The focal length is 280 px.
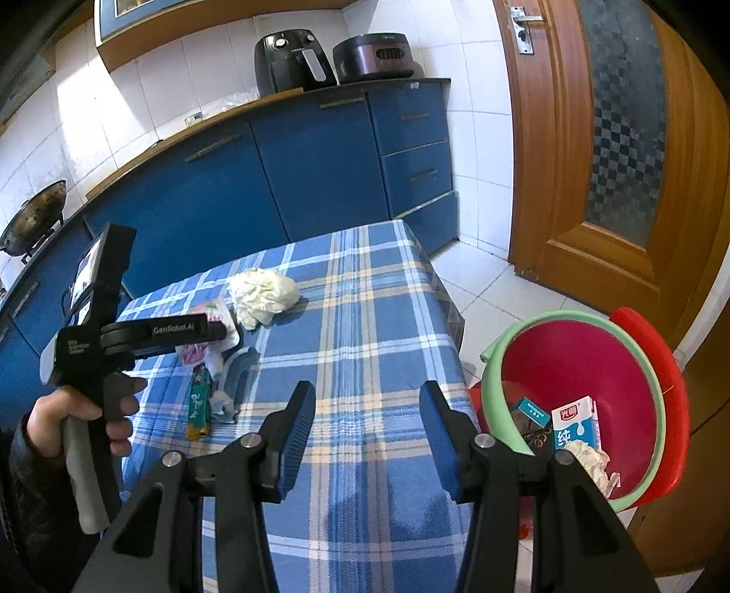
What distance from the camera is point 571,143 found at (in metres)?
0.540

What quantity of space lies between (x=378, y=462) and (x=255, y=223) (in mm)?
681

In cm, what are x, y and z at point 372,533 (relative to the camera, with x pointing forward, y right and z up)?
(12.8, 0.4, -12.7)

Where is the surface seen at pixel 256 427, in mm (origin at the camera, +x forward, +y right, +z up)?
(194, -84, -86)

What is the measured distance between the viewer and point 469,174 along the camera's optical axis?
3.301 feet

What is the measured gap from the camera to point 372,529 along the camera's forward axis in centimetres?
13.0

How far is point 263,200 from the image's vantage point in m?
0.655

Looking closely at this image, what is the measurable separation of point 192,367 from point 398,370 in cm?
21.1

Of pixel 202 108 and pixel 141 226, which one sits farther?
pixel 202 108

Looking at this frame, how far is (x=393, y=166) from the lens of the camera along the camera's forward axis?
859mm

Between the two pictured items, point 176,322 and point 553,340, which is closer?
point 176,322

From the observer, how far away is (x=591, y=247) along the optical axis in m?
0.697

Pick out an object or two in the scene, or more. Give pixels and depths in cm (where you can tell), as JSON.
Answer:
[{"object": "clear plastic scrap", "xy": [235, 369]}, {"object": "pouch", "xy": [214, 314], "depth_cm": 25.9}, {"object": "milk carton", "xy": [575, 426], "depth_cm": 27.0}, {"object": "wooden door", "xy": [616, 137]}, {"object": "wrapper", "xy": [199, 402], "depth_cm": 20.7}]

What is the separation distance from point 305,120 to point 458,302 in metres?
0.804

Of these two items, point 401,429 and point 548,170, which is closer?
point 401,429

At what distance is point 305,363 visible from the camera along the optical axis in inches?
9.03

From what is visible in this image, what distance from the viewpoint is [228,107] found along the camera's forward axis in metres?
0.690

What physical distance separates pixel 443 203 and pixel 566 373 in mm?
959
